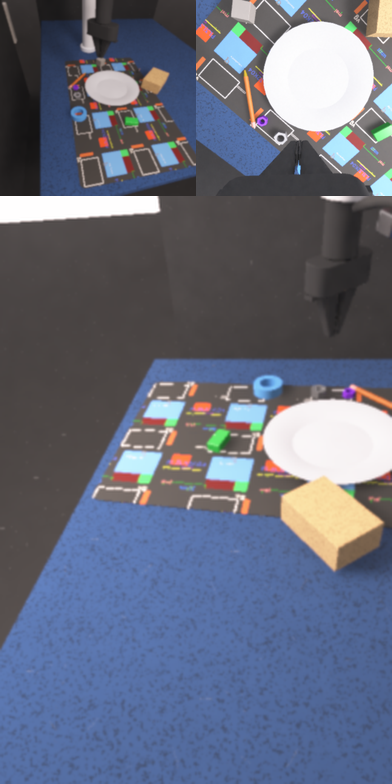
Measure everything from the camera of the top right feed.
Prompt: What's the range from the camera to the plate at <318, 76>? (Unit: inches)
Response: 12.3 inches

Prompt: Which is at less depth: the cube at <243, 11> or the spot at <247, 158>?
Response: the cube at <243, 11>

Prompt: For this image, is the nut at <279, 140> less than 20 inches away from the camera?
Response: yes

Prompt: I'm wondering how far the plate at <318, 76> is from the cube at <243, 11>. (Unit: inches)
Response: 7.1 inches

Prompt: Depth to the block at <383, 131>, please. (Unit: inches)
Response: 12.5 inches

